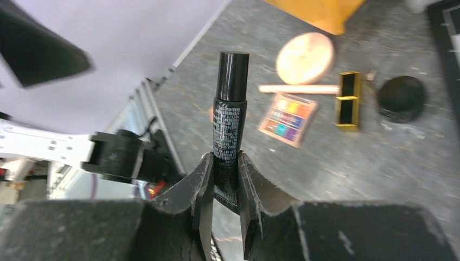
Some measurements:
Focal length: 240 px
**Question:** open gripper how much for the black tube near (230,103)?
**Answer:** It's about 16 millimetres across.

**Question:** what is distance of the black tube near (230,103) to the camera
**Answer:** Approximately 121 millimetres.

